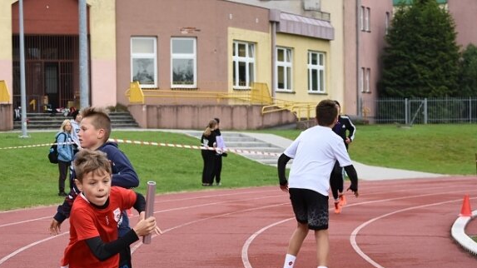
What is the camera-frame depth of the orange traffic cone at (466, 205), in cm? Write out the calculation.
Edge pixels: (465, 194), (465, 216)
Physical size across the view ~ 38.2 cm
Size in pixels = 216 - 194 = 22 px
Focal length ~ 1100 px
Depth = focal length * physical size / size in pixels = 1100 * 38.2 / 22 = 1910.0 cm
